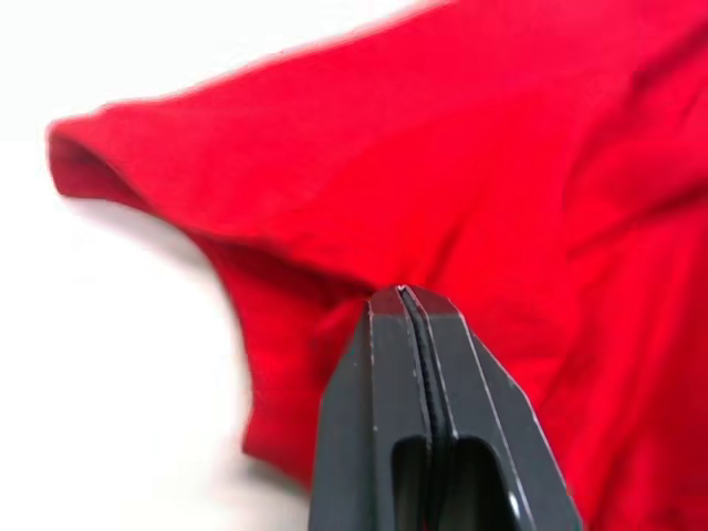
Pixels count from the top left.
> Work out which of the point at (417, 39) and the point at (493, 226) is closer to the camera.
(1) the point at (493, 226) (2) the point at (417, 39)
1
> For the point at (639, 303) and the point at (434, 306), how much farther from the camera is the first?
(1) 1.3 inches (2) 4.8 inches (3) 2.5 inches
1
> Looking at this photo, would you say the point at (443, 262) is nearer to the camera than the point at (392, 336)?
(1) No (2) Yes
1
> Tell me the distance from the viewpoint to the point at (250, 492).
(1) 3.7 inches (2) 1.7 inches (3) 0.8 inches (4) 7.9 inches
1
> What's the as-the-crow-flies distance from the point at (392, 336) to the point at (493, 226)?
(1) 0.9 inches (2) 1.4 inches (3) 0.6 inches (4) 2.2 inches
4
